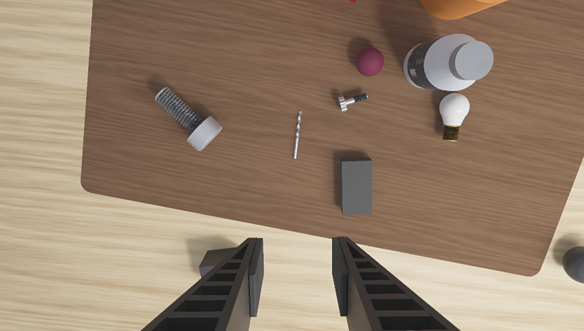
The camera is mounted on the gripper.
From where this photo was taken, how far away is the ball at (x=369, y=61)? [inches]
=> approx. 15.0 inches
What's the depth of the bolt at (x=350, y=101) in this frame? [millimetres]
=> approx. 407 millimetres
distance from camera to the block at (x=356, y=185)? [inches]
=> approx. 16.6 inches
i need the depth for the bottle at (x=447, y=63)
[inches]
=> approx. 12.3 inches
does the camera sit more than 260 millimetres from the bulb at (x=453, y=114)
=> yes
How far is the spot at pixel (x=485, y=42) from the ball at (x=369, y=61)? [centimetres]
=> approx. 13.4 centimetres
